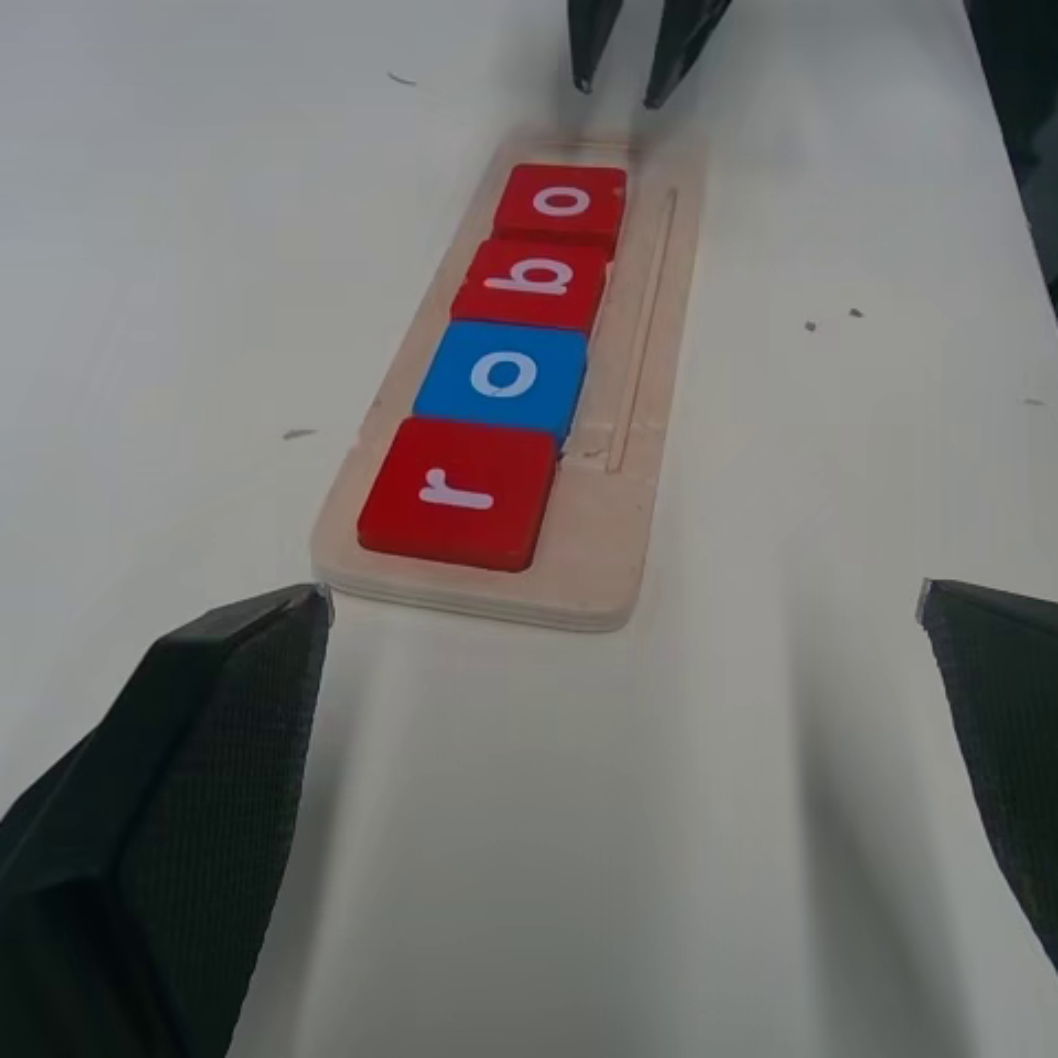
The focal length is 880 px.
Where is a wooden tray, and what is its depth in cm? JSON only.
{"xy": [580, 585], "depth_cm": 16.4}
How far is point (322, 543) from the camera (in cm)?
17.0
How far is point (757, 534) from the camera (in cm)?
17.4
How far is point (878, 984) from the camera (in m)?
0.124
